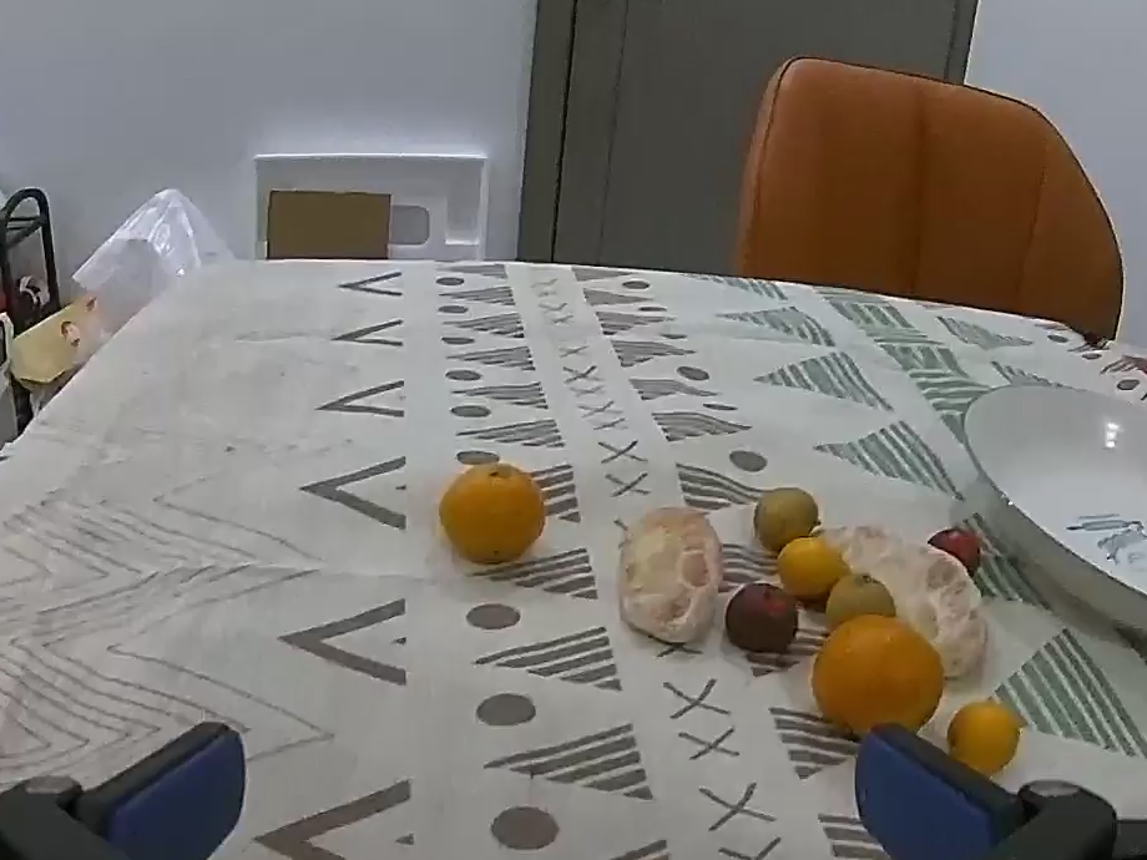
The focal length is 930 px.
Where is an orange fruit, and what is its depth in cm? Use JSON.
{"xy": [878, 671], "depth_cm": 27.4}
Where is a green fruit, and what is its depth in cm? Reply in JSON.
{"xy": [788, 514], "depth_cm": 36.6}
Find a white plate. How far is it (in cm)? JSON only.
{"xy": [1127, 507], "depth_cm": 42.2}
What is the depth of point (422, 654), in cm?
30.8
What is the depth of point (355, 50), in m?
1.58
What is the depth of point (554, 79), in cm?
163.8
